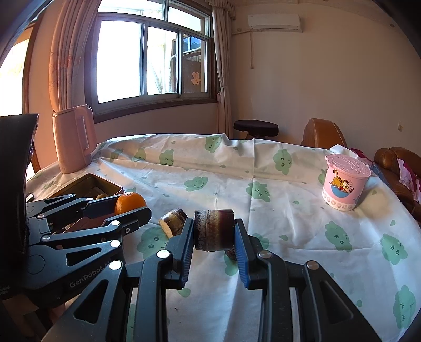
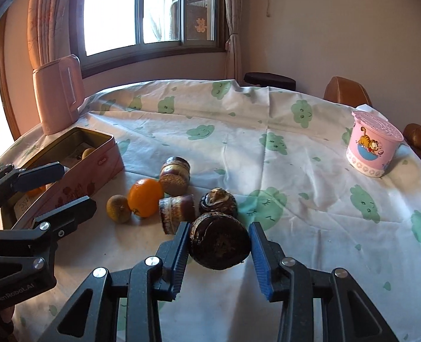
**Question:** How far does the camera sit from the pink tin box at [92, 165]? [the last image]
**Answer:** I'd estimate 18.6 centimeters.

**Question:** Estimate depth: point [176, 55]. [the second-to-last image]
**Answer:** Estimated at 143.8 centimeters.

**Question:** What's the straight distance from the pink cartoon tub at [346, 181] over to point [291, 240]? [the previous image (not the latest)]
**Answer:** Roughly 14.6 centimeters.

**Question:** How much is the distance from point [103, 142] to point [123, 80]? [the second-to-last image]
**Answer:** ~106.1 centimeters

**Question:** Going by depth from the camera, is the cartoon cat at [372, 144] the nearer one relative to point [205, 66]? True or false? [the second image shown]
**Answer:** True

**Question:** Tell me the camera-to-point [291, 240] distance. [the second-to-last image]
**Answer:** About 18.7 centimeters from the camera.

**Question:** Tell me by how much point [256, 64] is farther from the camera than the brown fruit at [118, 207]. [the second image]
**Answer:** The gap is 194.4 centimeters.

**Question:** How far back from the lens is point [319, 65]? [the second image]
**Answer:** That's 162.7 centimeters.

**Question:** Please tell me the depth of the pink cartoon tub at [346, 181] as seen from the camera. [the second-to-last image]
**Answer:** Around 20.6 centimeters.

